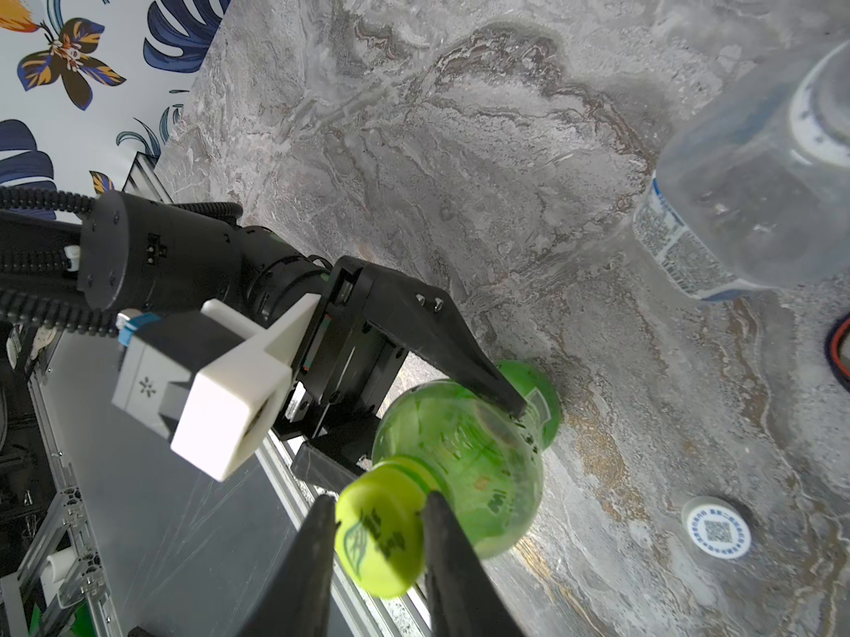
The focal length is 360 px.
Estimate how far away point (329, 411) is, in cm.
19.8
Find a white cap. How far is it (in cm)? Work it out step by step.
Location: (716, 527)
Edge pixels: (696, 544), (736, 510)
Apparent size = √((736 - 696)² + (544 - 510)²) = 52 px
Actual size ≈ 3.0 cm
Depth = focal length · actual size / apparent size = 360 · 3.0 / 52 = 20.8 cm
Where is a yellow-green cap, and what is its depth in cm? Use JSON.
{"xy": [380, 534], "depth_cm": 9.5}
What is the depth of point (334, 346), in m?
0.176
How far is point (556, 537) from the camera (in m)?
0.270
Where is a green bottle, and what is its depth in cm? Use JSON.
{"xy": [451, 445], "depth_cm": 13.0}
